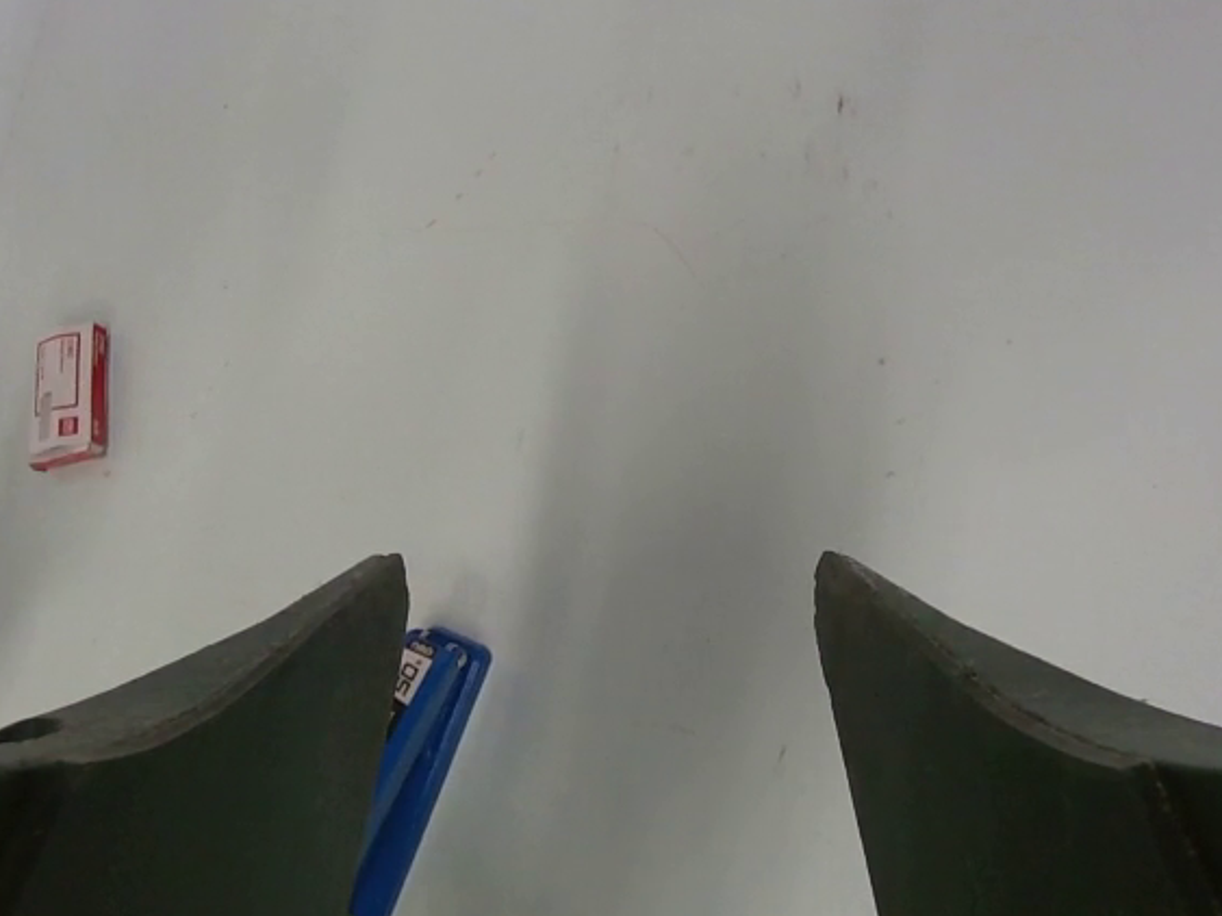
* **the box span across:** 4cm
